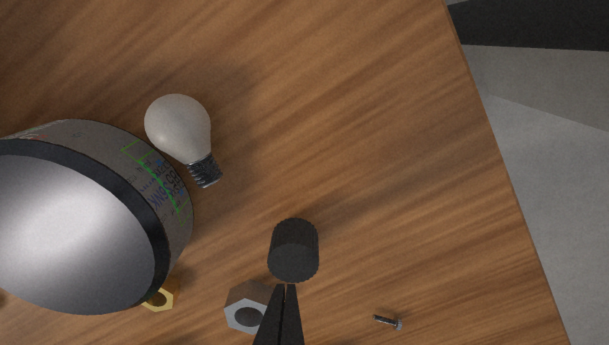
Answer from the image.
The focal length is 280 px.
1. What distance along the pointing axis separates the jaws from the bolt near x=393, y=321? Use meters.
0.028 meters
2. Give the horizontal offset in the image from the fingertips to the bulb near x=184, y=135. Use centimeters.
Left by 3.6 centimeters
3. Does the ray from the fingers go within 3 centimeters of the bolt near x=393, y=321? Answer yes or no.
No
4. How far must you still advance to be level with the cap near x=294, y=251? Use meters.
0.012 meters
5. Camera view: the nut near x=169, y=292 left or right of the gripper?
Left
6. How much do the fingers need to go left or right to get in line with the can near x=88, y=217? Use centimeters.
Left by 7.1 centimeters
